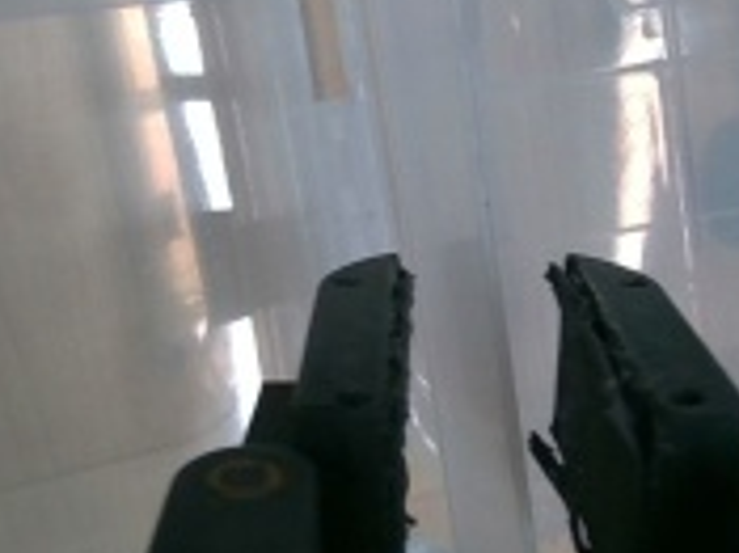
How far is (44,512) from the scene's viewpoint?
276 mm

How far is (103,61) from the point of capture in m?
0.27

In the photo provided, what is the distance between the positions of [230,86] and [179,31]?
0.02 metres

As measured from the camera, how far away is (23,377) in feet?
0.88

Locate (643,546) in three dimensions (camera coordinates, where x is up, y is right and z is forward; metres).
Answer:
(-0.023, 0.023, 0.077)

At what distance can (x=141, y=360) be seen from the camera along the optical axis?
10.98 inches

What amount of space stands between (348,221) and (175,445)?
8.7 centimetres

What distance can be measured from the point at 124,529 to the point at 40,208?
101mm

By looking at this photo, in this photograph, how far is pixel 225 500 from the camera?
6.8 cm

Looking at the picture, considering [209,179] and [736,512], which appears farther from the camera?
[209,179]

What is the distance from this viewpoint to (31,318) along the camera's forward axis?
268 millimetres

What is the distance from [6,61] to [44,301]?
0.07 metres

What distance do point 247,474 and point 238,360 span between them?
0.718 feet

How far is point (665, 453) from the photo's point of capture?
0.07m

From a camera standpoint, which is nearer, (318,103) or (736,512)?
(736,512)

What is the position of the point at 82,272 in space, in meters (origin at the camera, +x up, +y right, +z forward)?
(0.001, -0.083, 0.270)

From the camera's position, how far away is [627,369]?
3.33 inches

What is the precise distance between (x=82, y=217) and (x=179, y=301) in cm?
3.7

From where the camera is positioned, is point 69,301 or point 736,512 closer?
point 736,512

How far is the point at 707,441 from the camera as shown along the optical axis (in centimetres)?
7.4

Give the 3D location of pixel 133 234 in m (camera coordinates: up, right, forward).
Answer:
(0.012, -0.069, 0.273)
